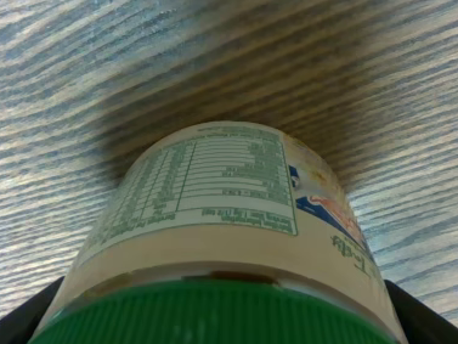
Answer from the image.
Straight-line from the fingertips, is the green-lidded jar at pixel (224, 282) at most 7 cm away? -> Yep
the move from the nutrition label at pixel (210, 180) to the green-lidded jar at pixel (224, 282) in camera left/right, up/down, forward/back? -> Right 0.3 cm, down 1.3 cm, back 2.2 cm
